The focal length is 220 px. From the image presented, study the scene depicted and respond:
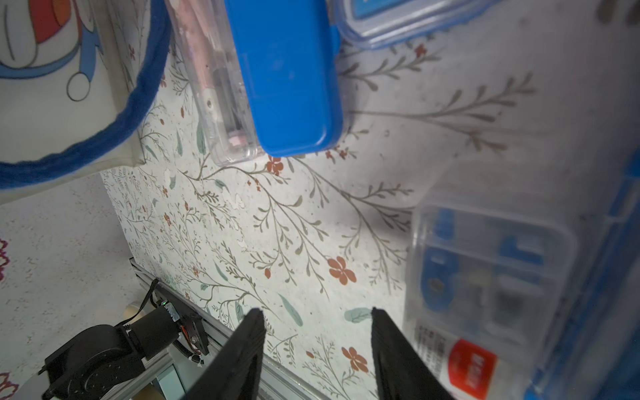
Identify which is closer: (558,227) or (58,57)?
(558,227)

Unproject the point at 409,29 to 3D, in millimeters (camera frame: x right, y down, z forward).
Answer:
(29, -49, 71)

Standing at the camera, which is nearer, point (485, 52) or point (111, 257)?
point (485, 52)

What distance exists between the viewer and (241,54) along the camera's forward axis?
0.364 feet

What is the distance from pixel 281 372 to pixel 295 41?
10.39 inches

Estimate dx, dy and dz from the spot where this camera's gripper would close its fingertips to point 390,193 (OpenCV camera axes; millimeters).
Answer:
(33, -52, 7)

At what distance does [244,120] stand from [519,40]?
0.388ft

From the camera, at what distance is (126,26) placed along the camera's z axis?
0.214m

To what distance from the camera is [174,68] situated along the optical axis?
0.183 meters

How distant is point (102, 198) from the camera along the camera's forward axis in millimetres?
557

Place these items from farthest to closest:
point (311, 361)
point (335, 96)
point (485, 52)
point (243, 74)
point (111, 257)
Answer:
point (111, 257) → point (311, 361) → point (243, 74) → point (335, 96) → point (485, 52)

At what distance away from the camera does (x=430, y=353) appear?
9.6 centimetres

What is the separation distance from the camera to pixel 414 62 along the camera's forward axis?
0.269 ft

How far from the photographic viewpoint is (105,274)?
0.578m

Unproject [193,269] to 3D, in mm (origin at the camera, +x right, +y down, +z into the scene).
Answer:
(-167, 92, 303)

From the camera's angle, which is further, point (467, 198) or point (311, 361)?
point (311, 361)

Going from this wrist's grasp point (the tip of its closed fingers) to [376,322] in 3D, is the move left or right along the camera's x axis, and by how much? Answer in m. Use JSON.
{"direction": "right", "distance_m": 0.023}

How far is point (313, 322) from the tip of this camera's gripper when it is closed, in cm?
8.2

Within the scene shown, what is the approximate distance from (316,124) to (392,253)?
6.8 cm

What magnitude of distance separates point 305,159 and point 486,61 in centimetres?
8.5

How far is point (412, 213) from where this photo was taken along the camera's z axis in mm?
99

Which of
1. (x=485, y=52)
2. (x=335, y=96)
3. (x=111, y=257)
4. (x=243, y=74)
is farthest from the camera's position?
(x=111, y=257)

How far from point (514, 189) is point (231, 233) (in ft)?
0.656

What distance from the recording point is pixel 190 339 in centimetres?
38.1

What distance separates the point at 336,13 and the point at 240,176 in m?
0.120

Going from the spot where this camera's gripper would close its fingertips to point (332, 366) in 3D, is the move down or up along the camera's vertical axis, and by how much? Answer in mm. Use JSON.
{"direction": "down", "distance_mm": 69}

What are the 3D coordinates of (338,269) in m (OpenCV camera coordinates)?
(0.013, 0.041, 0.136)
